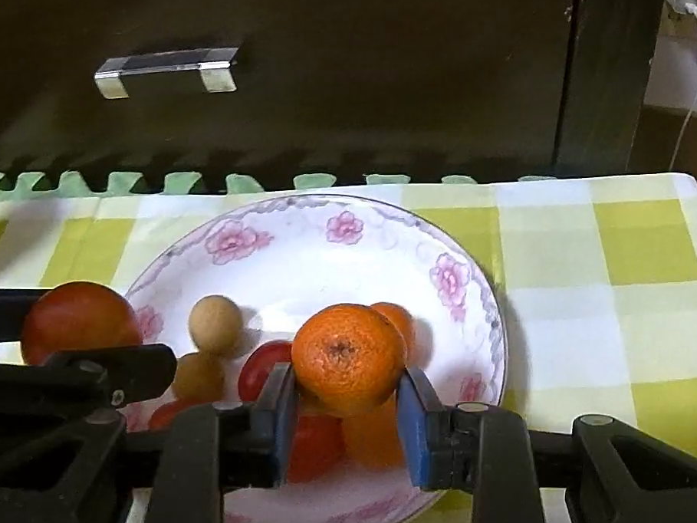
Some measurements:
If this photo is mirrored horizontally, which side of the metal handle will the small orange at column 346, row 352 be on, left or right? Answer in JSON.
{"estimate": "left"}
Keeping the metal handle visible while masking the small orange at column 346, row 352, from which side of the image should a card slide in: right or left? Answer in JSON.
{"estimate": "right"}
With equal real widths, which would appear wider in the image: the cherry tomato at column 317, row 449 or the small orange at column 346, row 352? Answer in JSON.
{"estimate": "the small orange"}
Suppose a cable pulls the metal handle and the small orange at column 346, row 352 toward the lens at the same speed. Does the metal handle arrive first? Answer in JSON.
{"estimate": "no"}
